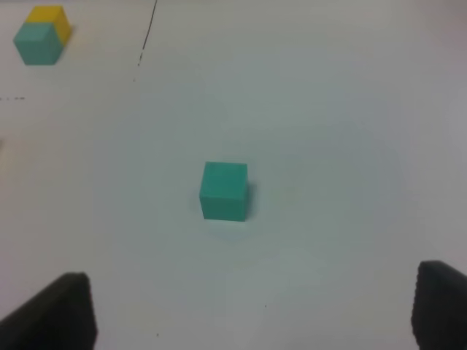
Q1. How wide is the loose teal cube at [224, 191] where the fingers would close on it?
a. 7 millimetres
b. 21 millimetres
c. 36 millimetres
d. 12 millimetres
A1. c

